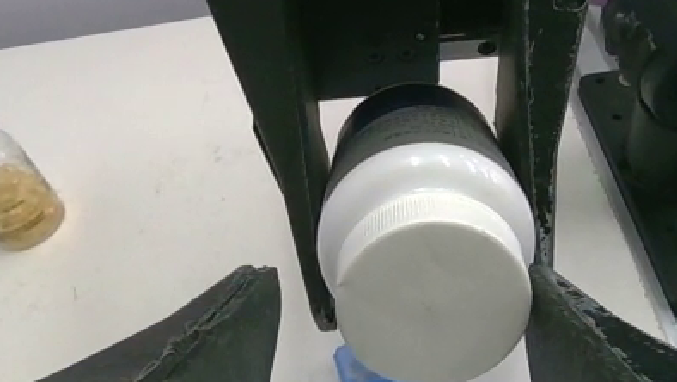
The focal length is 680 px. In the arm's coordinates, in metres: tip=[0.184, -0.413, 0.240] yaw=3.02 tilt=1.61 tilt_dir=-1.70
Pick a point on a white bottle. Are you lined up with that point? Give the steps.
White bottle: at (425, 238)
Where the gripper would land if lowered vertically: (398, 282)
Offset right in the image ≈ 0.008 m
Offset up in the image ≈ -0.007 m, ignoring height (the point only appears above the landing spot because of the viewpoint)
Image right, in the arm's axes = (cos(yaw), sin(yaw)) = (cos(3.02), sin(3.02)) = (-0.993, 0.121)
Image up, in the arm's axes = (-sin(yaw), cos(yaw)) = (-0.121, -0.993)
Move = offset right × image right + offset up × image up = 0.008 × (-0.993, 0.121) + (-0.007) × (-0.121, -0.993) = (-0.007, 0.008) m
Goal = tip + move = (0.184, -0.413) + (-0.007, 0.008) = (0.177, -0.405) m
Length of the move = √((-0.007)² + 0.008²) = 0.011 m
Lined up (within 0.02 m)? 0.011 < 0.02, so yes
